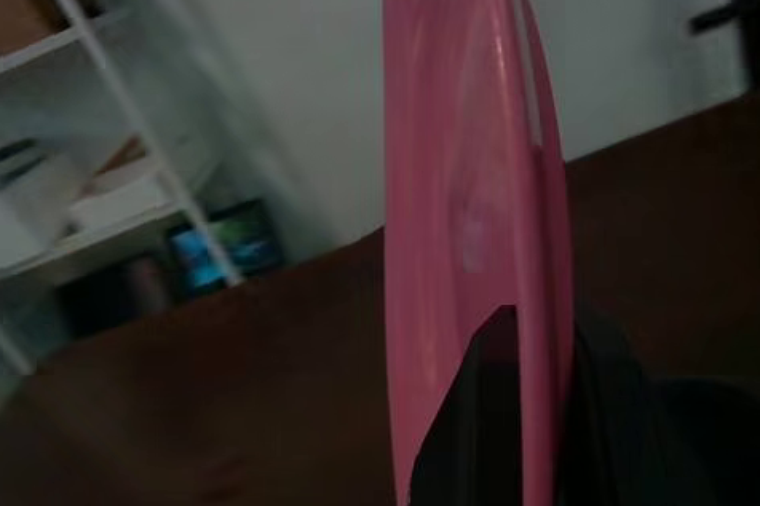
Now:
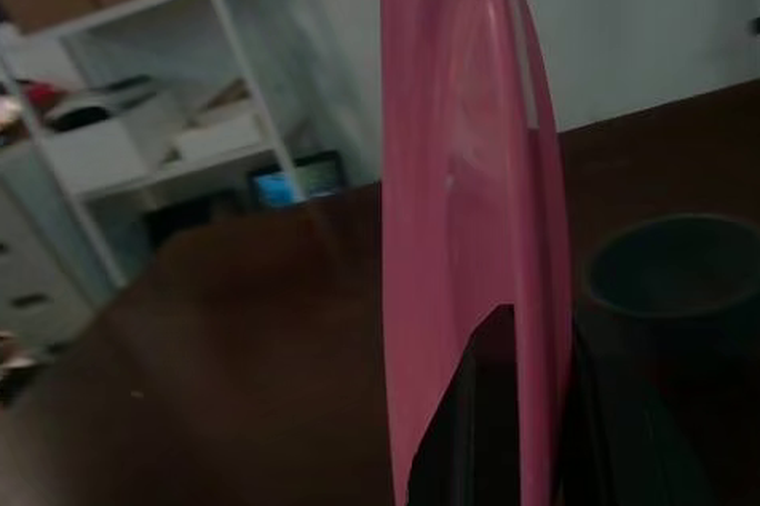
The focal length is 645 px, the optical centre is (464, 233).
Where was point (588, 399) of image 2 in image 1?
on the gripper
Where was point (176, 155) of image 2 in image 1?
[72, 228]
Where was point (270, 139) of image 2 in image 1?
[179, 199]
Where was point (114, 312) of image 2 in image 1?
out of view
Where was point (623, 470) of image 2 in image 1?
on the gripper
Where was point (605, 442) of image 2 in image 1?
on the gripper
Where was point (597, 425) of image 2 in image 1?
on the gripper
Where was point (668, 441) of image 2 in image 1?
on the gripper
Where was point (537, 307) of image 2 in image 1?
on the gripper
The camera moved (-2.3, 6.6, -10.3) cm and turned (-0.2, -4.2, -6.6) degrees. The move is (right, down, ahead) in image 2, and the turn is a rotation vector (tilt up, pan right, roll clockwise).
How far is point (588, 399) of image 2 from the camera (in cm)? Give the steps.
Match in image 1: it moves with the camera, so can't triangulate
Depth ≈ 7.5 cm
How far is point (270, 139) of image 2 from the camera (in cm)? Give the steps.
Match in image 1: (179, 199)
Lens distortion: small
With the camera's turn undone = (179, 199) rotated by (0.2, 4.2, 6.6) degrees = (239, 169)
Shift in x = 239 − 270 = -31 px
Pixels from centre = 239 − 464 = -225 px
Depth = (focal length × move right − pixels from centre × move ahead) ÷ shift = (645 × (-2.3) − (-225) × (-10.3)) ÷ (-31) = (-1483.5 − 2317.5) ÷ (-31) = -3801 ÷ (-31) = 122.6 cm
